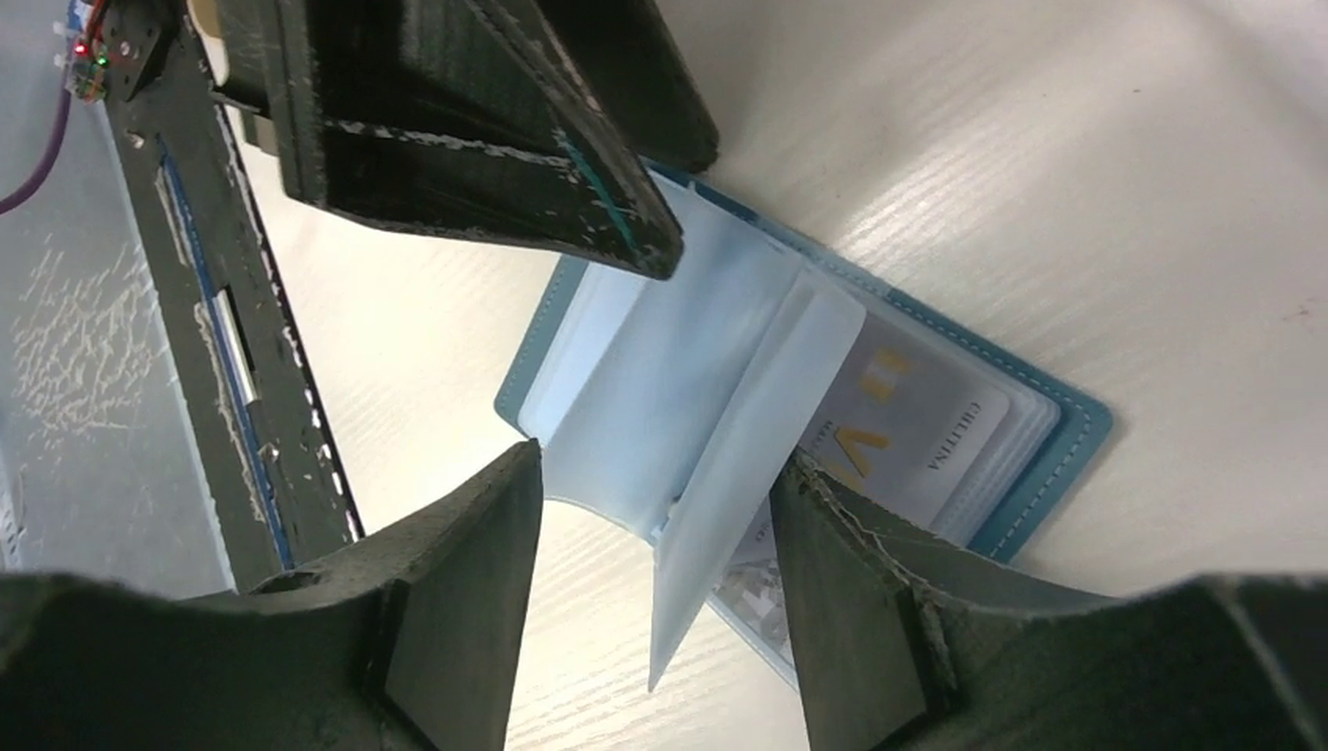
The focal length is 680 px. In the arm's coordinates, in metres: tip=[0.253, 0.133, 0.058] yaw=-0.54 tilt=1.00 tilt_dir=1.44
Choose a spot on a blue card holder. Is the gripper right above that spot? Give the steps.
Blue card holder: at (799, 262)
Where the gripper would land: (715, 442)
Error right in the picture ≈ 0.018 m
Error up in the picture ≈ 0.047 m
Picture right, in the arm's axes = (cos(yaw), sin(yaw)) = (cos(-0.54), sin(-0.54)) = (0.858, -0.514)
Picture up, in the arm's axes = (-sin(yaw), cos(yaw)) = (0.514, 0.858)
Move = error right × picture right + error up × picture up = 0.018 × (0.858, -0.514) + 0.047 × (0.514, 0.858) = (0.040, 0.031) m
New position = tip + move = (0.253, 0.133) + (0.040, 0.031) = (0.293, 0.164) m
Length of the move = √(0.040² + 0.031²) = 0.051 m
Lined up (within 0.02 m)? 0.051 ≥ 0.02, so no
